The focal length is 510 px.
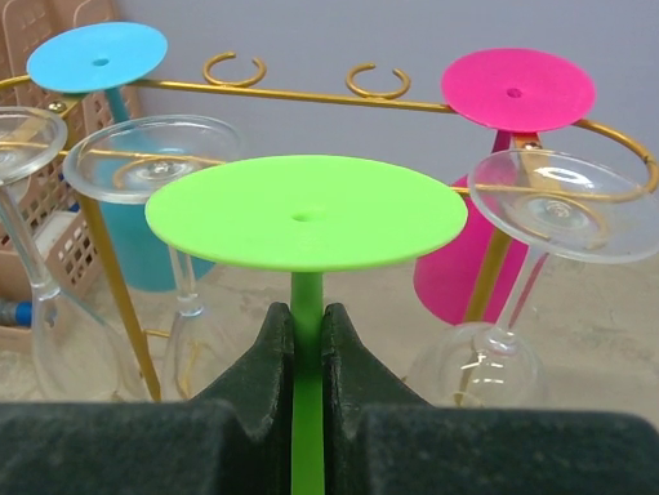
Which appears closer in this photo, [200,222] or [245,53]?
[200,222]

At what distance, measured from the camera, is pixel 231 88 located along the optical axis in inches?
10.78

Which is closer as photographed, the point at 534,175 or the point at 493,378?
the point at 534,175

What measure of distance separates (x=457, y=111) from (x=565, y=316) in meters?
0.42

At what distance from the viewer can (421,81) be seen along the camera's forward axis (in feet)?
1.96

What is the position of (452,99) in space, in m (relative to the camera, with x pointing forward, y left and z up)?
(0.261, -0.062, 0.075)

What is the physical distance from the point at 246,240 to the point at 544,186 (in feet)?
0.47

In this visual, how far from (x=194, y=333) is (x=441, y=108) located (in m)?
0.17

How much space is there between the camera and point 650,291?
0.62 m

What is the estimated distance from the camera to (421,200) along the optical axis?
124 millimetres

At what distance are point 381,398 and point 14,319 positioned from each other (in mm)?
574

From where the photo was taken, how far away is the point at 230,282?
614mm

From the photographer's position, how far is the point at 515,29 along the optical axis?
1.785ft

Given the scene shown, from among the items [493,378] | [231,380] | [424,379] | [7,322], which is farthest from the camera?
[7,322]

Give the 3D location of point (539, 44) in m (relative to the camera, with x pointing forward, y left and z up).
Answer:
(0.550, -0.225, 0.217)

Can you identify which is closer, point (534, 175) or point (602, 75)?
point (534, 175)

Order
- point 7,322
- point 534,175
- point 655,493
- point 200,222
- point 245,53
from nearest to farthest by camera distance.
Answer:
point 655,493
point 200,222
point 534,175
point 7,322
point 245,53

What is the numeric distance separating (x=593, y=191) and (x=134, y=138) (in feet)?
0.61

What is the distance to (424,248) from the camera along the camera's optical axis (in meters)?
0.10

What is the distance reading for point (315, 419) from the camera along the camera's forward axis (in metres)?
0.11

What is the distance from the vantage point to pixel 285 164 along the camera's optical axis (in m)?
0.15

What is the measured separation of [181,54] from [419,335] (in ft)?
1.45

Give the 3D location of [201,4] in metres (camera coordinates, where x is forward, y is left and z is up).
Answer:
(0.579, 0.146, 0.278)
